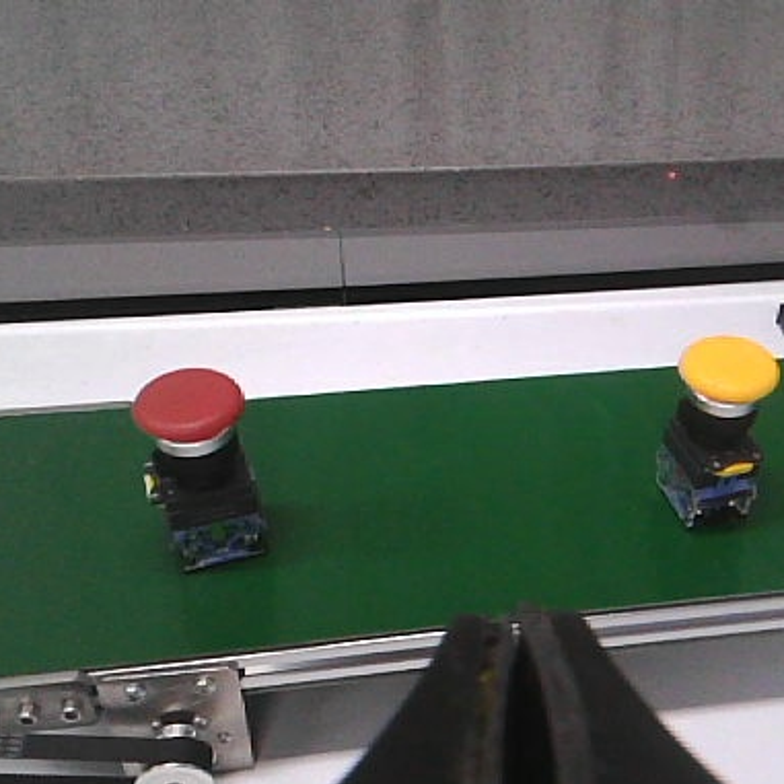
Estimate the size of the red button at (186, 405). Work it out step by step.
Real size: about 3.7 cm
Opposite edges: (134, 405), (243, 405)
Size in pixels = 243 - 134 = 109 px
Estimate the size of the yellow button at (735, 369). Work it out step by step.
Real size: about 3.7 cm
Opposite edges: (680, 369), (778, 369)
Size in pixels = 778 - 680 = 98 px
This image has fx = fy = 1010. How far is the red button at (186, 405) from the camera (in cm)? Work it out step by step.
Distance = focal length * real size / size in pixels = 1010 * 3.7 / 109 = 34.3 cm
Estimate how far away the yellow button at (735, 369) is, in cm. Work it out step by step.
Distance = focal length * real size / size in pixels = 1010 * 3.7 / 98 = 38.1 cm
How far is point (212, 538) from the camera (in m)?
0.389
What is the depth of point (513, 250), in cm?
66.0
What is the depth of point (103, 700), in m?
0.366
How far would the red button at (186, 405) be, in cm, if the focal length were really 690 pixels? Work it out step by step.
Distance = focal length * real size / size in pixels = 690 * 3.7 / 109 = 23.4 cm
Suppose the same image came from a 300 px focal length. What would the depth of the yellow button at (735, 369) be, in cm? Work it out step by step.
Distance = focal length * real size / size in pixels = 300 * 3.7 / 98 = 11.3 cm
